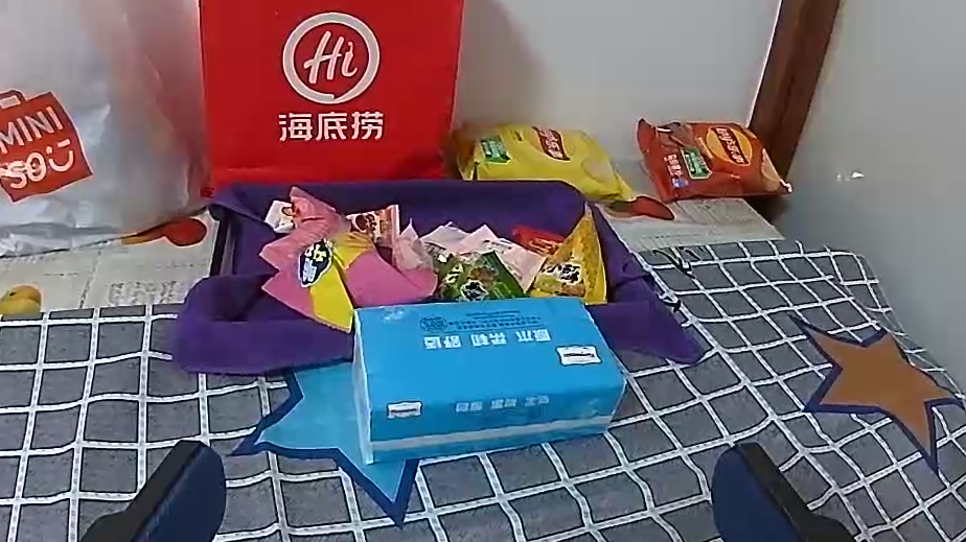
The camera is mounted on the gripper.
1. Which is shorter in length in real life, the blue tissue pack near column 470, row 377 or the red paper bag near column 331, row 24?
the blue tissue pack
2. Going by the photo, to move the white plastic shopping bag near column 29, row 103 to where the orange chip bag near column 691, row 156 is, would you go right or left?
right
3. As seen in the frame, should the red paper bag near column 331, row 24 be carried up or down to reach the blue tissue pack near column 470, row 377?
down
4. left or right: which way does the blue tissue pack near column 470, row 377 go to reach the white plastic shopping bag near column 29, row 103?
left
